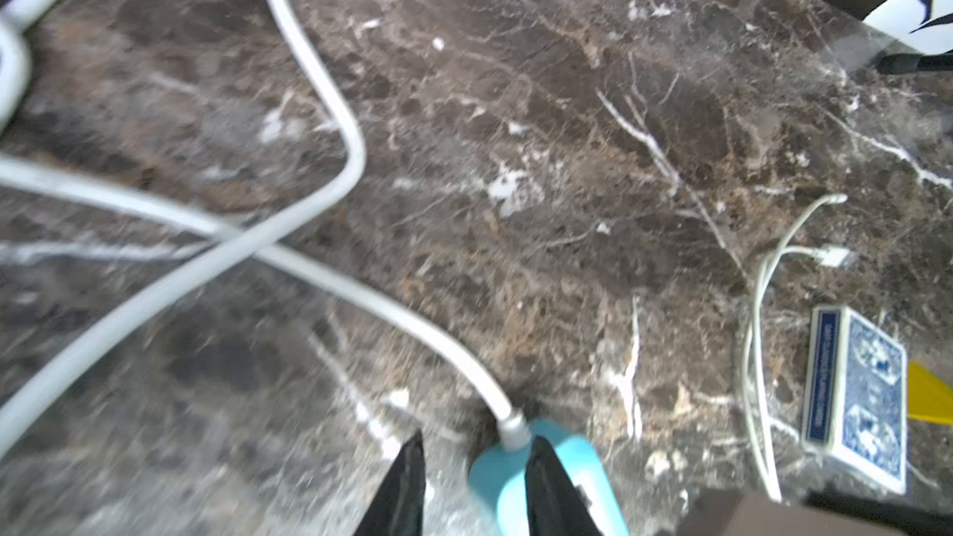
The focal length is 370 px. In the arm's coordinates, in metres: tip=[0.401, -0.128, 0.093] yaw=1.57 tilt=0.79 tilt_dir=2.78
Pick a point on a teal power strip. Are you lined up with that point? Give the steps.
Teal power strip: pixel (495, 477)
Going straight down, the gripper lands at: (412, 409)
Offset right in the image ≈ 0.031 m
Offset up in the image ≈ -0.023 m
Image right, in the arm's axes = (cos(yaw), sin(yaw)) = (cos(1.57), sin(1.57)) = (0.001, 1.000)
Image up, in the arm's axes = (-sin(yaw), cos(yaw)) = (-1.000, 0.001)
Move = offset right · image right + offset up · image up = 0.031 · (0.001, 1.000) + (-0.023) · (-1.000, 0.001) = (0.023, 0.031) m
Target = tip + move = (0.401, -0.128) + (0.023, 0.031) = (0.424, -0.097) m
Distance to move = √(0.023² + 0.031²) = 0.039 m
Lined up (within 0.02 m)? 0.039 ≥ 0.02, so no
